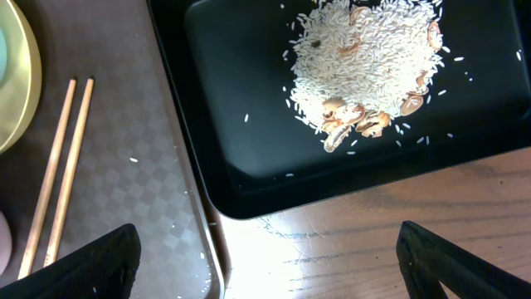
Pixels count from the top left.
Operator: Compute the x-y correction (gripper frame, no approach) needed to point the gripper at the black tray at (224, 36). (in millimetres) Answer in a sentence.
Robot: Aligning the claw with the black tray at (224, 36) in the gripper frame takes 33mm left and 63mm up.
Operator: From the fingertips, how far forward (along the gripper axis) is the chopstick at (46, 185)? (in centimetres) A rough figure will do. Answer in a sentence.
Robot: For the fingertips to be even with the chopstick at (46, 185), the arm must advance 14cm.
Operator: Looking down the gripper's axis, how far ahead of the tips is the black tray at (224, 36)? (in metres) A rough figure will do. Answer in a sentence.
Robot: The black tray at (224, 36) lies ahead of the gripper tips, along the gripper axis, by 0.17m.
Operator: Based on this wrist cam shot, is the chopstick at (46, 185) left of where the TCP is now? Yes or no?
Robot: Yes
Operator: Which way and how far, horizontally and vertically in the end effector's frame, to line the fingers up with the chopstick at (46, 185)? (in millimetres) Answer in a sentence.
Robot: To line the gripper up with the chopstick at (46, 185) in its own frame, it should move 202mm left and 63mm down.
